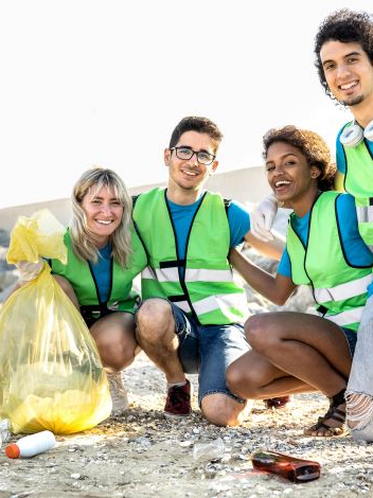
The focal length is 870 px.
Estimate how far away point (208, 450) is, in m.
3.635
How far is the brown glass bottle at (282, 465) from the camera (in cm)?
324.8
